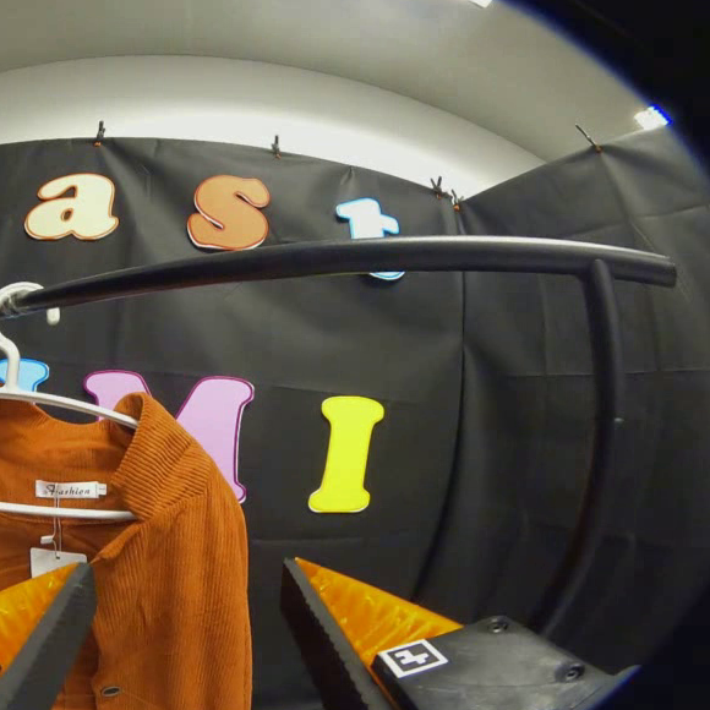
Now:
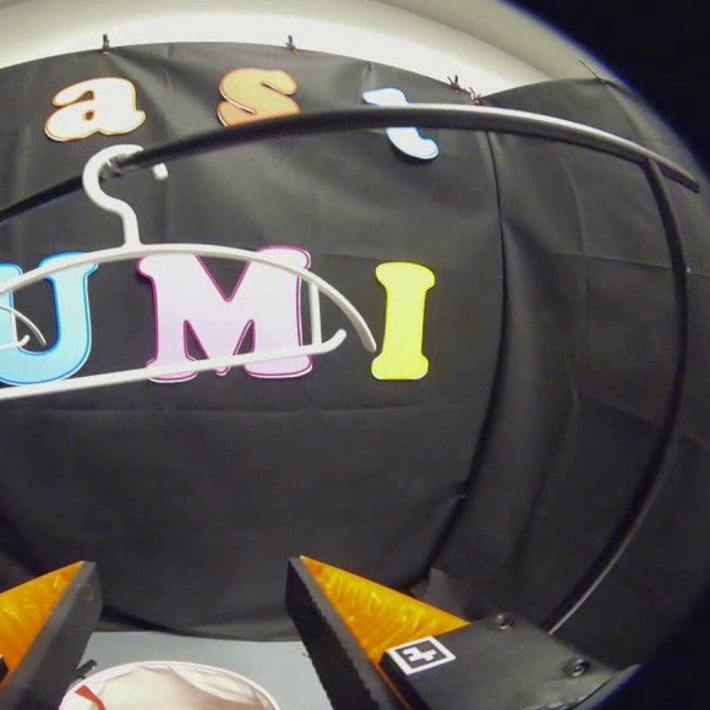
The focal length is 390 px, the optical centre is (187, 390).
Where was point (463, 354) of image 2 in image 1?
[409, 485]
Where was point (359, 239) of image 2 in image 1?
[309, 371]
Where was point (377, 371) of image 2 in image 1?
[314, 504]
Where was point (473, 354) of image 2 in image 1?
[420, 484]
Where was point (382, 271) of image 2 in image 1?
[329, 405]
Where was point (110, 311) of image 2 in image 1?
hidden
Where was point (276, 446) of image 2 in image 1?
hidden
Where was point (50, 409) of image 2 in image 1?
out of view
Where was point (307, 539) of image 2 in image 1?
hidden
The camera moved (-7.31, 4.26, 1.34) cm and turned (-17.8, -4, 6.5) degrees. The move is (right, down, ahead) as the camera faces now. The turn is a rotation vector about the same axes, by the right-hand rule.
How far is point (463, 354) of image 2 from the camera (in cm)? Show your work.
Same point in image 1: (409, 485)
Lens distortion: too large to triangulate
Depth ≈ 76.6 cm
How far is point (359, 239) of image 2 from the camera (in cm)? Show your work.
Same point in image 1: (309, 371)
Lens distortion: too large to triangulate
Depth ≈ 72.3 cm
